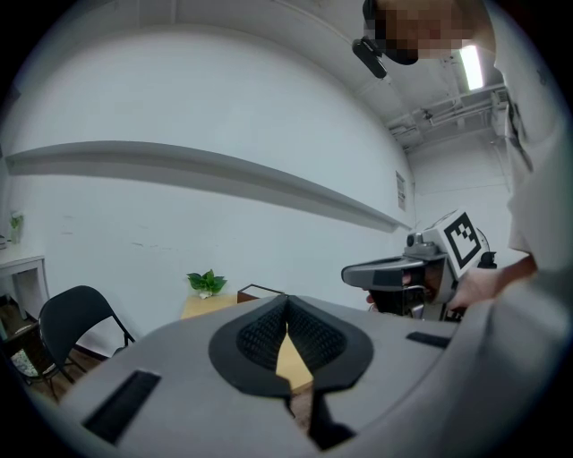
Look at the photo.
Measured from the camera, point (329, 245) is 1.123 meters away.
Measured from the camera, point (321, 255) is 1.083 meters away.
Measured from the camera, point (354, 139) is 1.183 meters away.
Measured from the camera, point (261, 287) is 0.718 meters away.
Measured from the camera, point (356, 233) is 1.317 meters away.
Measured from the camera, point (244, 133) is 0.654 meters away.
